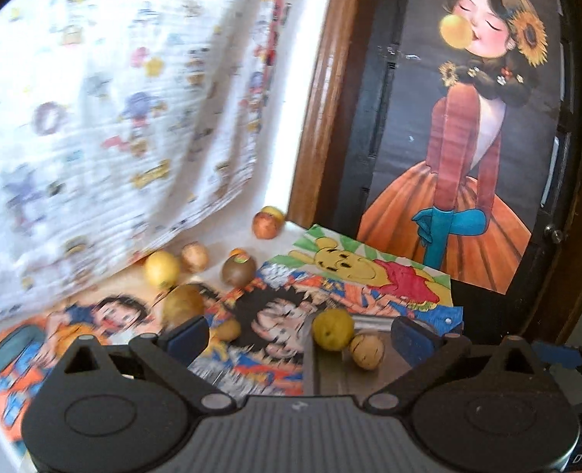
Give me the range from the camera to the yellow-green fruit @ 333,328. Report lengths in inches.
12.7 in.

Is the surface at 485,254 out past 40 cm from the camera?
Yes.

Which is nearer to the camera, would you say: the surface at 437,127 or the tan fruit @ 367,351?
The tan fruit @ 367,351.

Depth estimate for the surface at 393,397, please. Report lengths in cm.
5.8 cm.

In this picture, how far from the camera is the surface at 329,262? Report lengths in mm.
601 mm.

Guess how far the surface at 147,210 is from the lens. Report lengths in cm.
35.9 cm.

